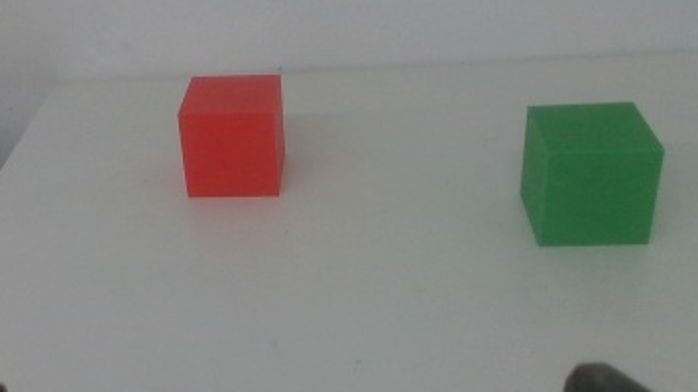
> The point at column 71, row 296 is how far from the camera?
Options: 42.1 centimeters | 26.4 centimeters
42.1 centimeters
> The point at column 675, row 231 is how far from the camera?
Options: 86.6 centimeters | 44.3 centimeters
44.3 centimeters
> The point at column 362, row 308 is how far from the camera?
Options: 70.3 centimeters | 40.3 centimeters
40.3 centimeters
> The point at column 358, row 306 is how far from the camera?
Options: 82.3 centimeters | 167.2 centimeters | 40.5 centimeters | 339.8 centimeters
40.5 centimeters
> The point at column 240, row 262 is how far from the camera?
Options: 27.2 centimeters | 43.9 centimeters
43.9 centimeters
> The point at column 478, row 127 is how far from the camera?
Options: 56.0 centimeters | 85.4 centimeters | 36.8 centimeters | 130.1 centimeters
56.0 centimeters
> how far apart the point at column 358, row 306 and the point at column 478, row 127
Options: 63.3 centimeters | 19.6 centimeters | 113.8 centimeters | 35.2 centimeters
19.6 centimeters
